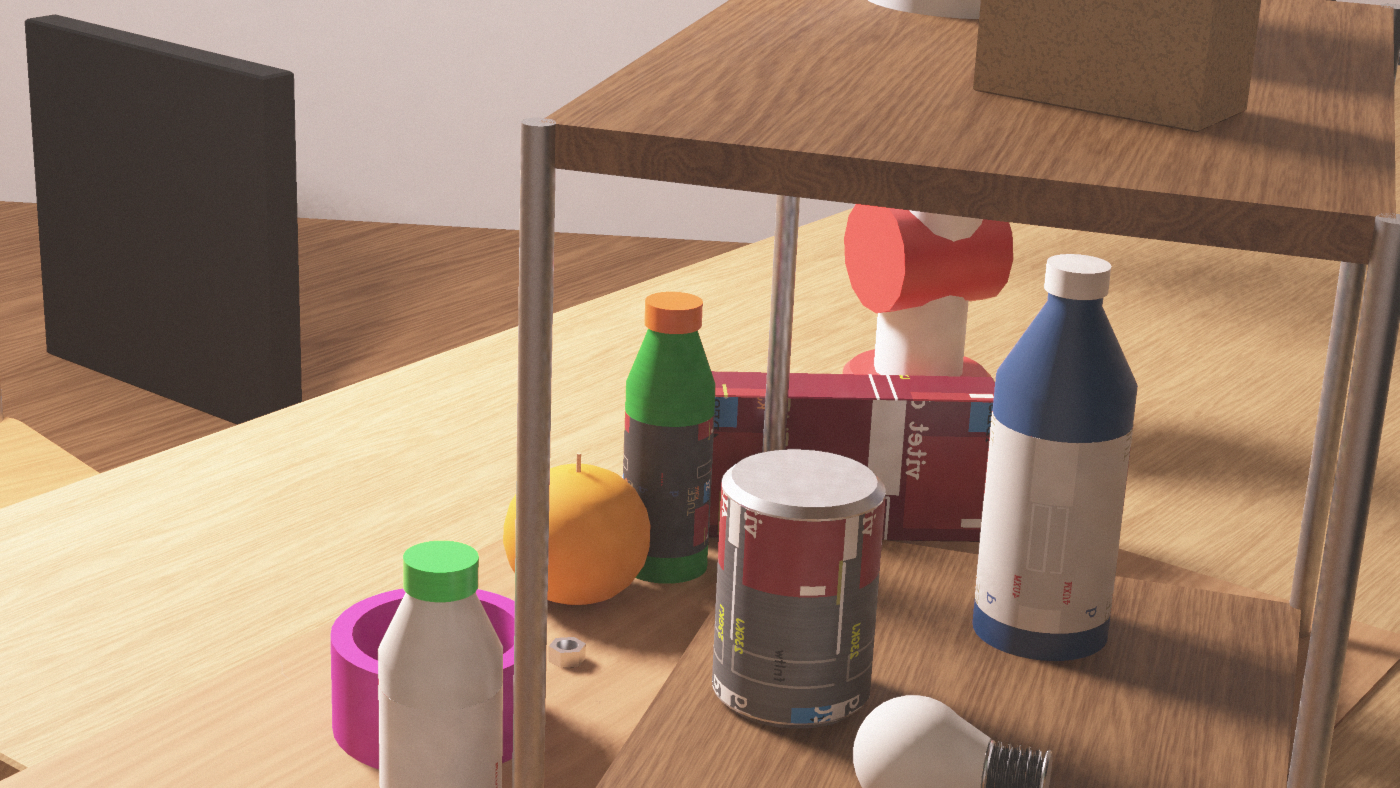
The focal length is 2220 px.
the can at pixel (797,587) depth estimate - 979 millimeters
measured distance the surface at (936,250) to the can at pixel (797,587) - 416 millimeters
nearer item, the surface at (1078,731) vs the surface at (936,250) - the surface at (1078,731)
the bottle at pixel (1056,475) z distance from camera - 1047 millimeters
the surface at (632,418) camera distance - 1157 millimeters
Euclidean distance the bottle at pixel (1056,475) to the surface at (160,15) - 3651 millimeters
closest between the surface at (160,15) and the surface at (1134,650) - the surface at (1134,650)
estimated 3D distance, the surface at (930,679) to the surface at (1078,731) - 78 millimeters
